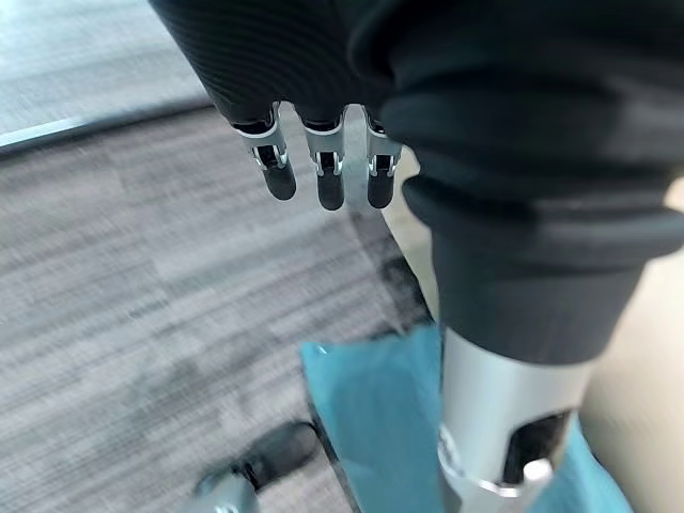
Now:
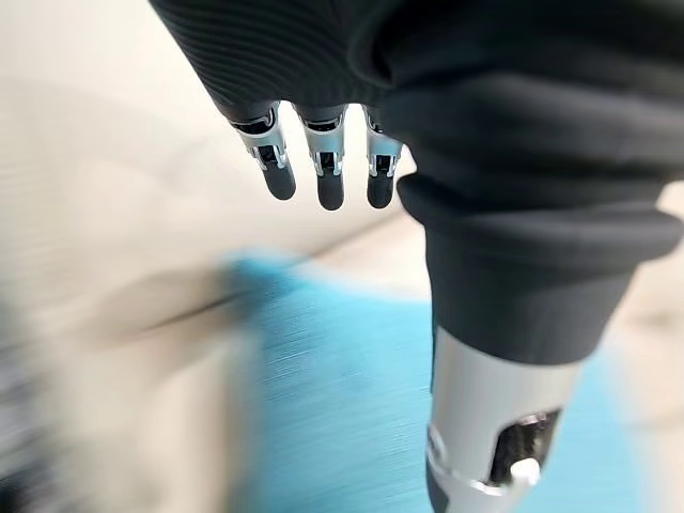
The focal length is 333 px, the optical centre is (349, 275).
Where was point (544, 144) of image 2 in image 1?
on the gripper
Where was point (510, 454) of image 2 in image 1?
on the gripper
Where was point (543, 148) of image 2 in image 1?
on the gripper
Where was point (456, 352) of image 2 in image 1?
on the gripper
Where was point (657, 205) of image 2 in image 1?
on the gripper
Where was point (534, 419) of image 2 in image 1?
on the gripper
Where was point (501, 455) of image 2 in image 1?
on the gripper
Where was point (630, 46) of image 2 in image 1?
on the gripper
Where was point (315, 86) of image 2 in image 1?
on the gripper
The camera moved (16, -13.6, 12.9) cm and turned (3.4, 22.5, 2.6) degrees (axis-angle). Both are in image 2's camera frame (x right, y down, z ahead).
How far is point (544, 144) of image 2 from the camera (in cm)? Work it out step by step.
Same point in image 1: it moves with the camera, so can't triangulate
Depth by eye: about 4.6 cm
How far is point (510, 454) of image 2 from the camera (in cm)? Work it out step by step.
Same point in image 1: it moves with the camera, so can't triangulate
Depth by eye: about 7.0 cm
